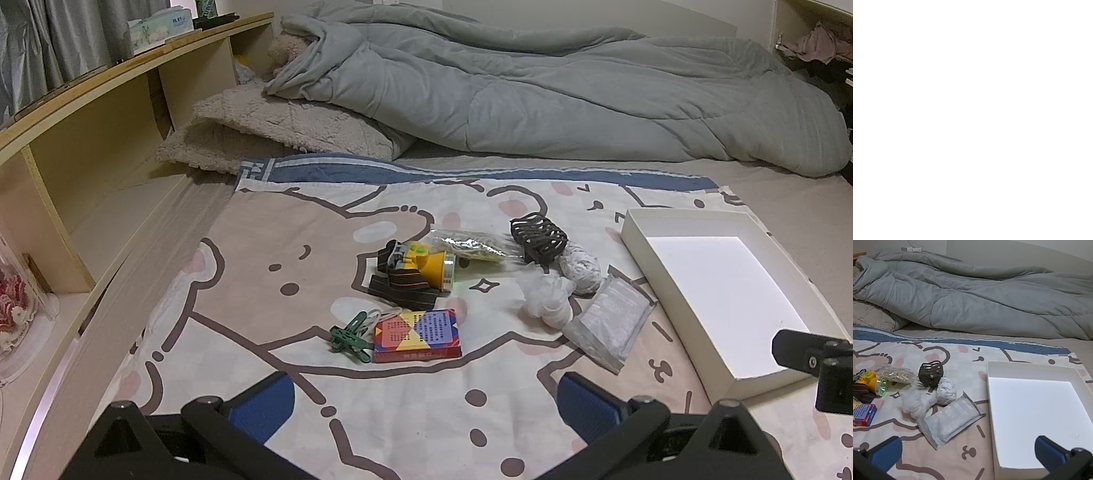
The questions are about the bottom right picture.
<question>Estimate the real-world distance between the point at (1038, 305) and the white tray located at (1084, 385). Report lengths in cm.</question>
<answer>~46.2 cm</answer>
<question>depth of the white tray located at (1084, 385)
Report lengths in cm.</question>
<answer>Depth: 49.9 cm.</answer>
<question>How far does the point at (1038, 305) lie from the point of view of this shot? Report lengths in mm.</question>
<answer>846 mm or so.</answer>
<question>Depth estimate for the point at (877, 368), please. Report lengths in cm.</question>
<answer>Roughly 57.1 cm.</answer>
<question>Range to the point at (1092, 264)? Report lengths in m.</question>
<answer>It's 1.165 m away.</answer>
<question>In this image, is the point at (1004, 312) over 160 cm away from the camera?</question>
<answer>no</answer>
